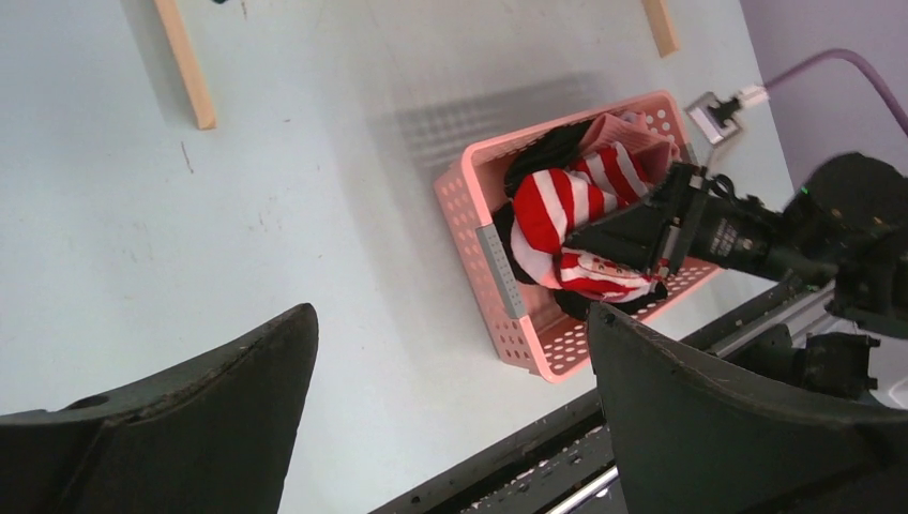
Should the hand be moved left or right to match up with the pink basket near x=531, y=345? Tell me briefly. The pink basket? right.
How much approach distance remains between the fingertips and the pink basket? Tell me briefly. About 0.102 m, forward only.
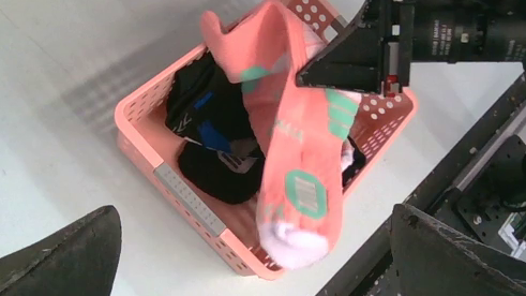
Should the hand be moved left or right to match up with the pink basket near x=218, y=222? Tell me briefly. The pink basket? left.
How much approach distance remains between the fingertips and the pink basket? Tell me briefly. About 0.131 m, forward only.
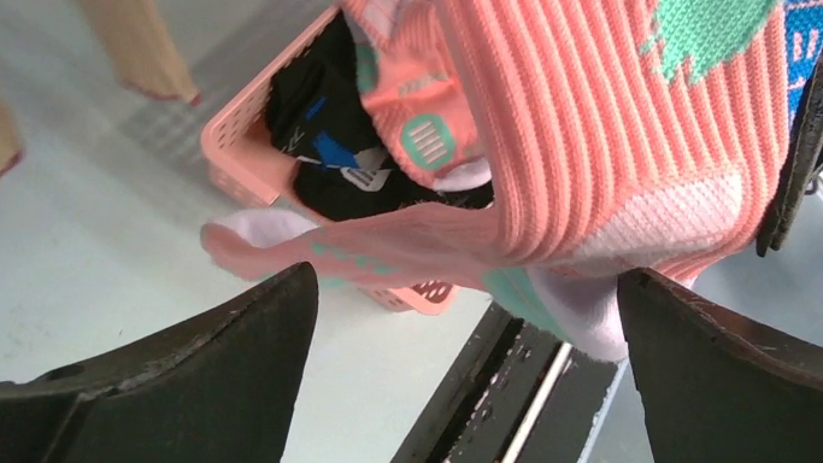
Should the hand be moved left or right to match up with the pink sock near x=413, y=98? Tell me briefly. The pink sock near x=413, y=98? left.
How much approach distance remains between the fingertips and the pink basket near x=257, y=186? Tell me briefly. About 0.152 m, forward only.
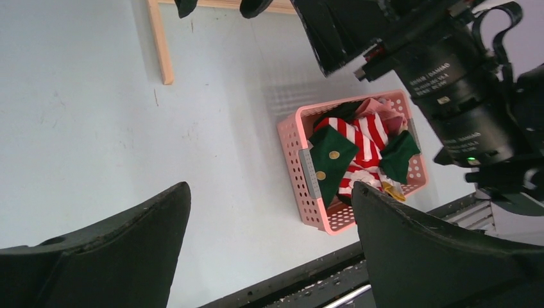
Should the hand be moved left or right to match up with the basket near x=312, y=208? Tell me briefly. The basket? right.
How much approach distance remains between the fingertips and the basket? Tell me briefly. About 0.143 m, forward only.
